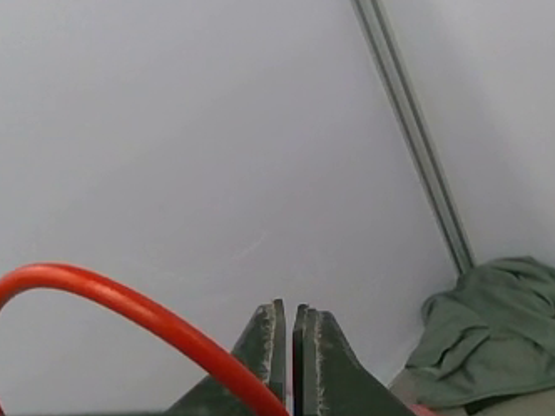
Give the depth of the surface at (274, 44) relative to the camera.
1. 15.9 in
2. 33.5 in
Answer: 2. 33.5 in
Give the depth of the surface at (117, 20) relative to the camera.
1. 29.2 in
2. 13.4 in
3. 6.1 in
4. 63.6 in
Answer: 1. 29.2 in
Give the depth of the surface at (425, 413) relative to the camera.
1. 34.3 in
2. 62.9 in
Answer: 1. 34.3 in
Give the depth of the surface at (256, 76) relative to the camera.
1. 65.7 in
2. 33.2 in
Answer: 2. 33.2 in
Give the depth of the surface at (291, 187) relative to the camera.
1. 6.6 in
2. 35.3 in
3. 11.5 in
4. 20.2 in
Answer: 2. 35.3 in
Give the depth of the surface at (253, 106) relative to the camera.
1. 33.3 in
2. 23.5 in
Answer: 1. 33.3 in
